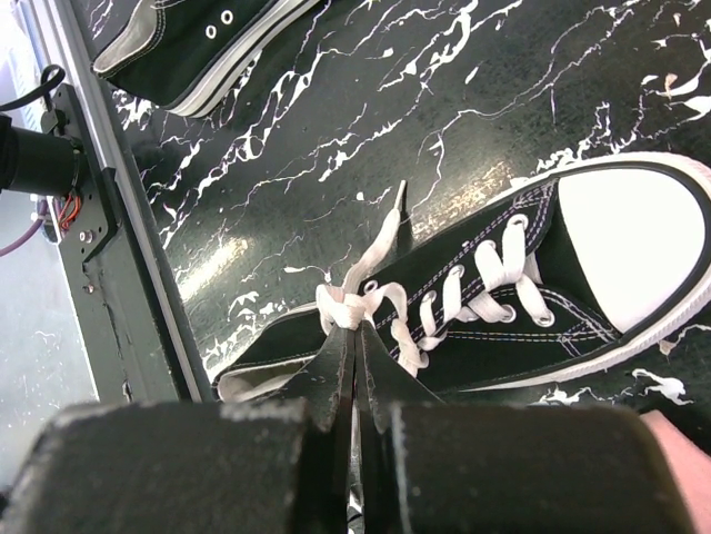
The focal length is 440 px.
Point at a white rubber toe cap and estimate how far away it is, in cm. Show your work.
Pixel: (633, 219)
Edge pixels: (616, 169), (663, 301)
Span in the image = sqrt((663 - 616)^2 + (301 - 169)^2) = 140 px
Actual span ≈ 5.4 cm
Distance = focal length * actual span / span in the image = 440 * 5.4 / 140 = 17.0 cm
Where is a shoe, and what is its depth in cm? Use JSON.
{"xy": [213, 38], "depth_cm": 30.5}
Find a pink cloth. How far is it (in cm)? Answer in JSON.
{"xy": [690, 464], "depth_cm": 16.9}
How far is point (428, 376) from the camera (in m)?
0.222
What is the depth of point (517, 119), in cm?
22.8
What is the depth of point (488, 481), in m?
0.031
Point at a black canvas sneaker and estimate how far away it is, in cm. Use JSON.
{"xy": [583, 264], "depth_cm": 17.4}
